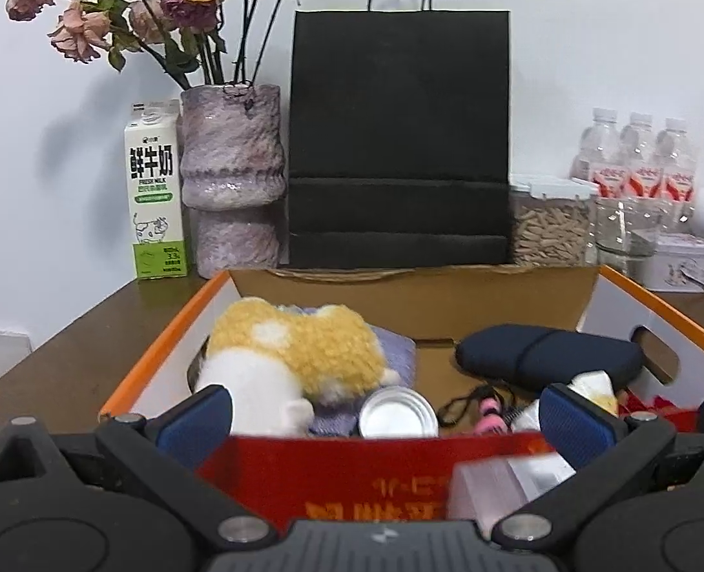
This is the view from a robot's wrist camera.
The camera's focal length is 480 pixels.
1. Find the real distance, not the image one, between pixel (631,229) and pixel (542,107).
Around 210 millimetres.
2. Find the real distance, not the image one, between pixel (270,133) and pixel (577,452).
Around 522 millimetres.
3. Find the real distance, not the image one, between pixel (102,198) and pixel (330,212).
Around 408 millimetres.
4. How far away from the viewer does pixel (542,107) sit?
Depth: 602 millimetres.
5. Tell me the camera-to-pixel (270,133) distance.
Close to 555 millimetres.
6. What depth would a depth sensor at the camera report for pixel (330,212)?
Approximately 559 millimetres.
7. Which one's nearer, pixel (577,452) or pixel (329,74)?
Pixel (577,452) is nearer the lens.
